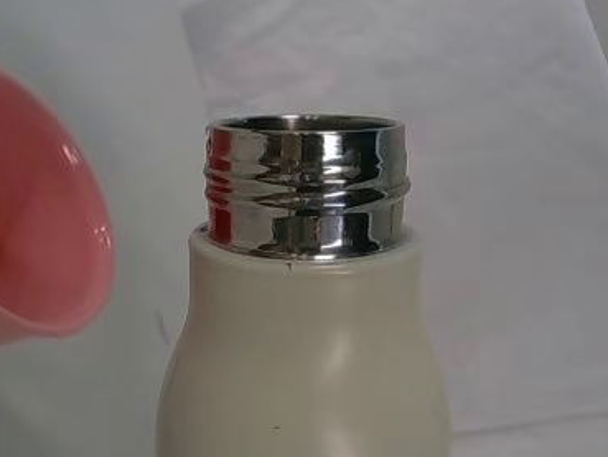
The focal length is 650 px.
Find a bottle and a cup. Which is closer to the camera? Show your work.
Bottle: pixel (304, 441), depth ≈ 12.8 cm
Cup: pixel (7, 207), depth ≈ 18.3 cm
Compare the depths: 12.8 < 18.3
Closer to the camera: bottle
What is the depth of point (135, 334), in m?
0.340
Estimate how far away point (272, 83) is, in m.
0.591
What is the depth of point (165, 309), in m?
0.376
